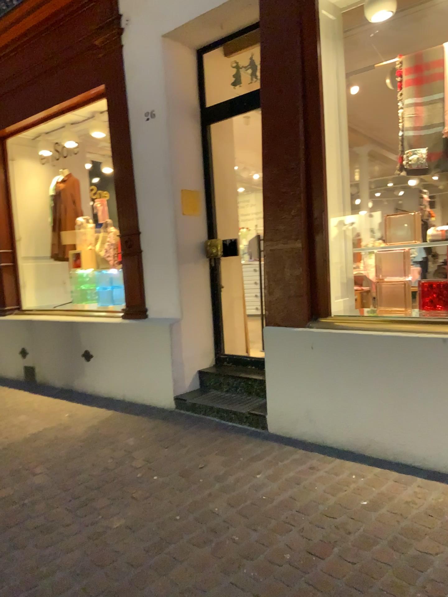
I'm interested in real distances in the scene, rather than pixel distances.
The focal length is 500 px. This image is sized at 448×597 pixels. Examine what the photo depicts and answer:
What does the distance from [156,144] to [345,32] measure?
170cm

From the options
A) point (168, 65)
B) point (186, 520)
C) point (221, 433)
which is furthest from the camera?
point (168, 65)

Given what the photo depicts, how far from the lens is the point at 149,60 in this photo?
3906 millimetres

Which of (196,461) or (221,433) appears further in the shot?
(221,433)

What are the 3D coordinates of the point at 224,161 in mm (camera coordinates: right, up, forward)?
(9, 1172, 4430)

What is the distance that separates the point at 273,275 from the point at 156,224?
135 centimetres

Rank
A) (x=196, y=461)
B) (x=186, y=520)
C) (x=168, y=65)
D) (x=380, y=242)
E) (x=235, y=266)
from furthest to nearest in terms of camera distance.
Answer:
(x=235, y=266)
(x=168, y=65)
(x=380, y=242)
(x=196, y=461)
(x=186, y=520)

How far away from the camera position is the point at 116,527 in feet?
7.36

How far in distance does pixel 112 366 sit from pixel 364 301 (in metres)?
2.29

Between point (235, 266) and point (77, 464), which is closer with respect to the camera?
point (77, 464)

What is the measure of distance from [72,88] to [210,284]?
2300 millimetres

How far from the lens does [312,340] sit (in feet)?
9.81

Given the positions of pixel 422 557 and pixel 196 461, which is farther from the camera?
pixel 196 461

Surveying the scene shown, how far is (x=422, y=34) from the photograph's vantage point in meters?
3.95

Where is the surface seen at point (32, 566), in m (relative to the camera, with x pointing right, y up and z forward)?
(-0.77, -1.11, 2.00)

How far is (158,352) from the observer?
13.0ft

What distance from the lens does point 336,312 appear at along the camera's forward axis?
311 cm

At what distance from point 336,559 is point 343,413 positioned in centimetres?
108

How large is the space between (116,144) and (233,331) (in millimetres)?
1906

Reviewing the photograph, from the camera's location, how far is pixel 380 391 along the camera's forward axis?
2729mm

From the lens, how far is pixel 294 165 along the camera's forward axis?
9.92 feet

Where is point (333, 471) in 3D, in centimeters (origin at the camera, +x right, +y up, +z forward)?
(58, -94, 261)

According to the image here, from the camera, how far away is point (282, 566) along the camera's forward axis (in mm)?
1874
